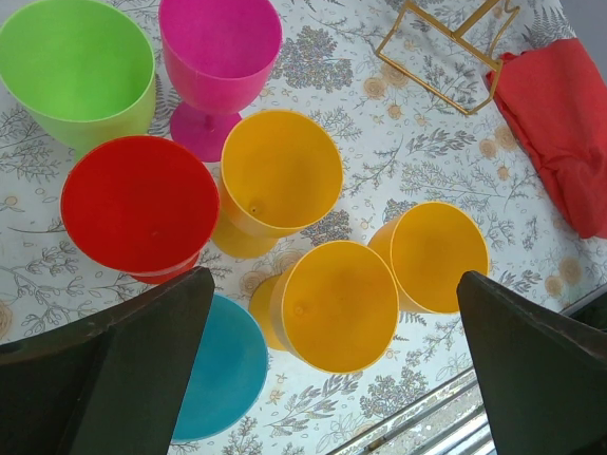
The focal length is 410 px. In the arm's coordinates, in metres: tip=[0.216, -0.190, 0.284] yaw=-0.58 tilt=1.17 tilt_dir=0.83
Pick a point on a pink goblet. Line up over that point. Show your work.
Pink goblet: pixel (219, 25)
Going straight down, the gripper lands at: (234, 314)
Offset right in the picture ≈ -0.041 m
Offset up in the picture ≈ 0.217 m
Picture right, in the arm's axes = (cos(yaw), sin(yaw)) = (cos(-0.58), sin(-0.58)) = (0.836, -0.548)
Picture up, in the arm's axes = (-sin(yaw), cos(yaw)) = (0.548, 0.836)
Move = offset right × picture right + offset up × picture up = -0.041 × (0.836, -0.548) + 0.217 × (0.548, 0.836) = (0.085, 0.204) m
New position = tip + move = (0.216, -0.190) + (0.085, 0.204) = (0.301, 0.014) m
Length of the move = √(0.085² + 0.204²) = 0.221 m
Lined up already (within 0.02 m)? 0.221 ≥ 0.02, so no
